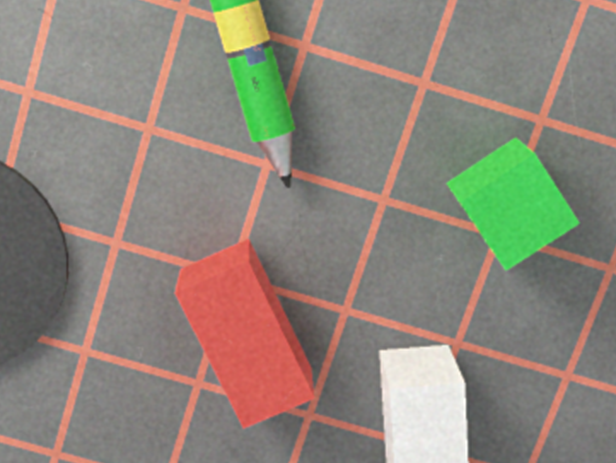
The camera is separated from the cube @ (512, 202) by 38.4 centimetres.
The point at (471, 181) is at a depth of 39.5 centimetres.
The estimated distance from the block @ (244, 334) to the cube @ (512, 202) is 10.3 centimetres.
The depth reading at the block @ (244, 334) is 39.4 centimetres.
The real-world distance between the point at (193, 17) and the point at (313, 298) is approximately 11.2 centimetres.
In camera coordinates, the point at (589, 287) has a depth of 42.4 centimetres.
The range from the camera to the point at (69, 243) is 41.2 centimetres.
